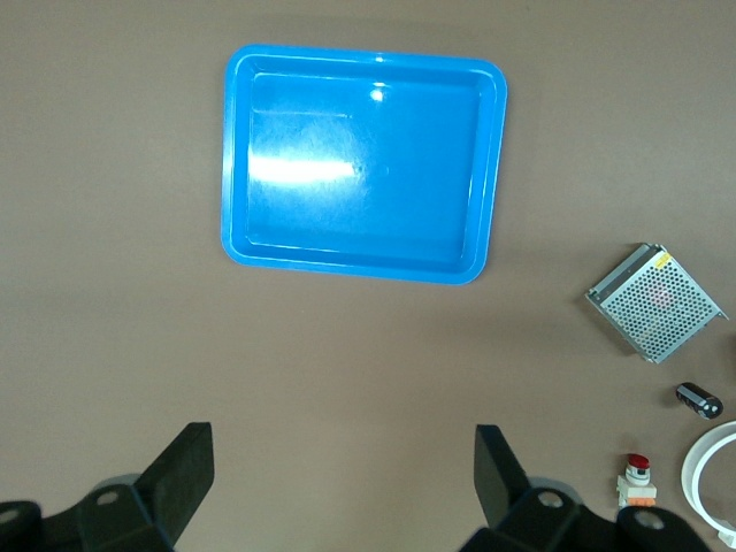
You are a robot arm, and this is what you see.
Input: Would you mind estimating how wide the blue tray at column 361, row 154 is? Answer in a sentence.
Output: The physical width of the blue tray at column 361, row 154 comes out to 33.2cm.
